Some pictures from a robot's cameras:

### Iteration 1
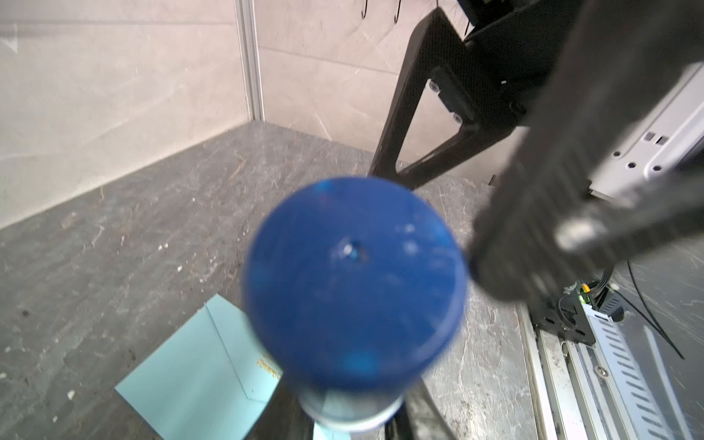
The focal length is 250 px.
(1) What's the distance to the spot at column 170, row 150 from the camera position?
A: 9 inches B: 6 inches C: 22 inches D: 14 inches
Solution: C
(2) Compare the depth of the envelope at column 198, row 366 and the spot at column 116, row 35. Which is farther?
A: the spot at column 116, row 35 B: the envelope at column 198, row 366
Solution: A
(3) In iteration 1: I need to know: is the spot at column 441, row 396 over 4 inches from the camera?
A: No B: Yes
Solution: B
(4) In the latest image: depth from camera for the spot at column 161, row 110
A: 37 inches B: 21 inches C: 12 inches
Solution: B

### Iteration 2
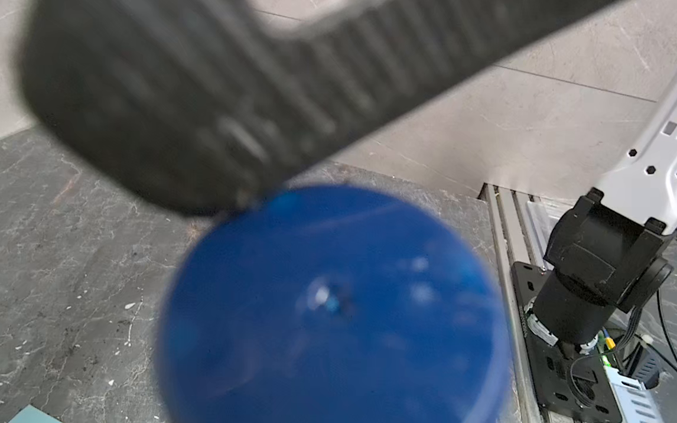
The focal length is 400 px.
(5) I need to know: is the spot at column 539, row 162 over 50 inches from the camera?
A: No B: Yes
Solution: A
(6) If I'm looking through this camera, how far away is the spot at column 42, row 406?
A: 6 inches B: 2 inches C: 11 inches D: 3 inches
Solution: C
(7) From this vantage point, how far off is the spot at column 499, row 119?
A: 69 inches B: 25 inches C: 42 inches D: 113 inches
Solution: B
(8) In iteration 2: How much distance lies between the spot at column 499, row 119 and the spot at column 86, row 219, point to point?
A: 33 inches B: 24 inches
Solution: B
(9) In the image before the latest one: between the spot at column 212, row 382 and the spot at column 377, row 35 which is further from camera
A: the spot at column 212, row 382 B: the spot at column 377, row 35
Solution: B

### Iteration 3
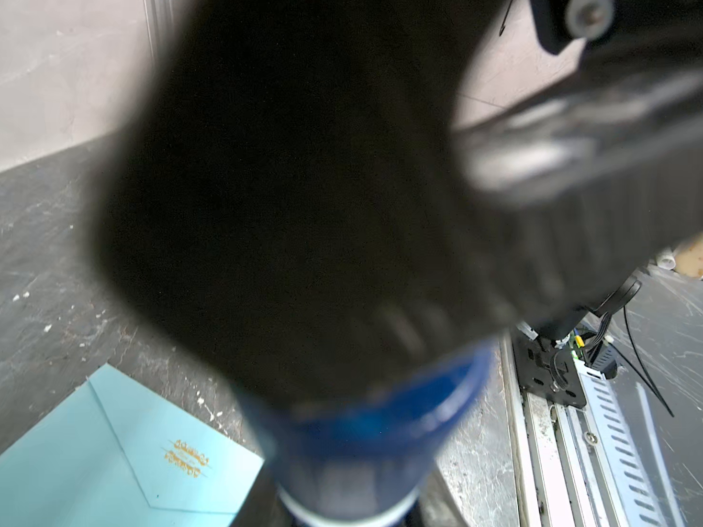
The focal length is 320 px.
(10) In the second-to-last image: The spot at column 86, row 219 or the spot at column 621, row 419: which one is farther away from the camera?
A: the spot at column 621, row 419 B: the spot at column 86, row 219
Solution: B
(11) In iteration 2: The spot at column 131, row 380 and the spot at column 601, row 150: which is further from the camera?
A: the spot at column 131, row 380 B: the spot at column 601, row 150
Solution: B
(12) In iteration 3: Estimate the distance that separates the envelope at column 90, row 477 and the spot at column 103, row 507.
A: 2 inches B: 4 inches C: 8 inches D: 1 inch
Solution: D
